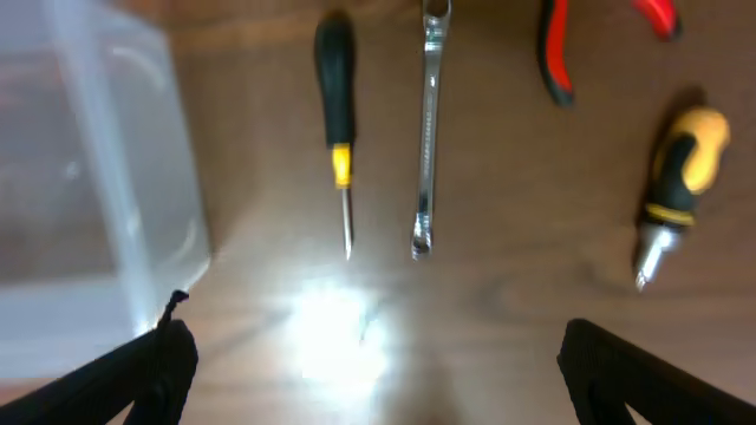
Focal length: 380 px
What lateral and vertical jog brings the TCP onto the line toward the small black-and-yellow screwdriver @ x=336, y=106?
2.5 centimeters to the left, then 3.1 centimeters up.

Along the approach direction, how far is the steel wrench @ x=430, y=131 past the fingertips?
17.9 centimeters.

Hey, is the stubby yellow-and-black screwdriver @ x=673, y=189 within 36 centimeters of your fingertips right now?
Yes.

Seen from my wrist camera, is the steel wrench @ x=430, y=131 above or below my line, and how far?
1.4 centimeters up.

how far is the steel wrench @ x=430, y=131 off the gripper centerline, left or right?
3.6 centimeters to the right.

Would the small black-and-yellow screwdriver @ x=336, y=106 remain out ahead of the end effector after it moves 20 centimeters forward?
No.

